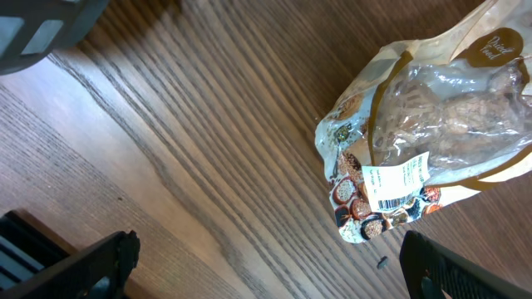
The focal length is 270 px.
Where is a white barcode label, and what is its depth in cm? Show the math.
Position in the image: (394, 182)
Edge pixels: (367, 190), (428, 177)
Size in pixels = √((428 - 367)² + (190 - 177)²) = 62 px
Real size ≈ 3.9 cm
Depth = focal length × real size / size in pixels = 270 × 3.9 / 62 = 17.0 cm
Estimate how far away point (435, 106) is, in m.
0.14
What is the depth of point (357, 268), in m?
0.23
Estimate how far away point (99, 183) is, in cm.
20.2
